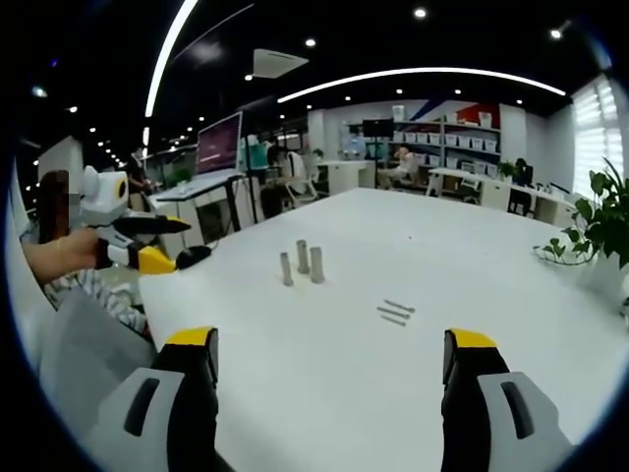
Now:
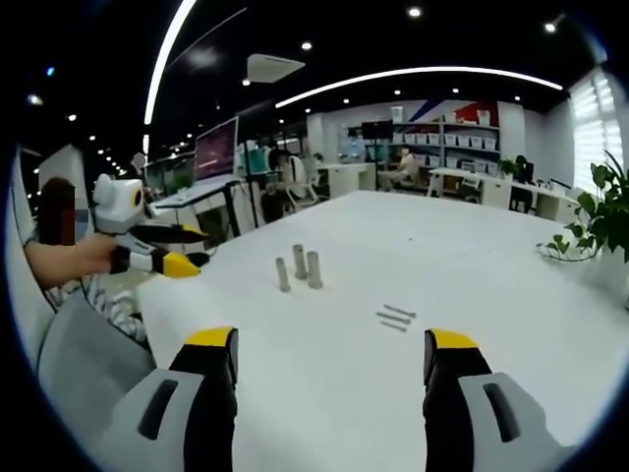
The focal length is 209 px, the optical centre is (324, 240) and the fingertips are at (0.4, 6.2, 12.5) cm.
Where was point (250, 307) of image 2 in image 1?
[252, 301]
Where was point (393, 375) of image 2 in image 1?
[394, 368]
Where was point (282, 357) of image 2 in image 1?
[285, 350]
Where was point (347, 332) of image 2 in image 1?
[349, 326]
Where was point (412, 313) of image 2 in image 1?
[411, 308]
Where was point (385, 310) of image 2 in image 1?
[386, 305]
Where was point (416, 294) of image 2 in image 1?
[415, 291]
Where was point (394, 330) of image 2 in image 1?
[394, 324]
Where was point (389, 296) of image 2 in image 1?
[389, 292]
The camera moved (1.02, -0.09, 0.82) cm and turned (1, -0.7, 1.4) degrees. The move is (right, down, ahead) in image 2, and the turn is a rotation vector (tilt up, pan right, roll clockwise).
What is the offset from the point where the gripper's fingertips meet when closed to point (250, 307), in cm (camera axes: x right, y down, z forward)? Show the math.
Match in image 1: (252, 301)
Lens distortion: small
Corrected for the turn = (252, 301) rotated by (-1, 0.7, -1.4) degrees = (256, 306)
Disparity in x = 256 − 250 = 6 px, too small to triangulate
Depth by eye ≈ 32.8 cm
Right of the camera ≈ -12.6 cm
Down from the camera ≈ 11.4 cm
From the fingertips = (right, down, depth) − fingertips = (-12.6, 11.4, 32.8) − (0.4, 6.2, 12.5) = (-13.0, 5.2, 20.3) cm
If I closed now, would that point be between the fingertips? no
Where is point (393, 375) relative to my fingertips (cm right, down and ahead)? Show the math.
Match in image 1: (394, 368)
Lens distortion: too large to triangulate
Depth by eye ≈ 19.2 cm
Right of the camera ≈ 7.9 cm
Down from the camera ≈ 15.3 cm
From the fingertips = (right, down, depth) − fingertips = (7.9, 15.3, 19.2) − (0.4, 6.2, 12.5) = (7.5, 9.1, 6.7) cm
If I closed now, would that point be between the fingertips? no
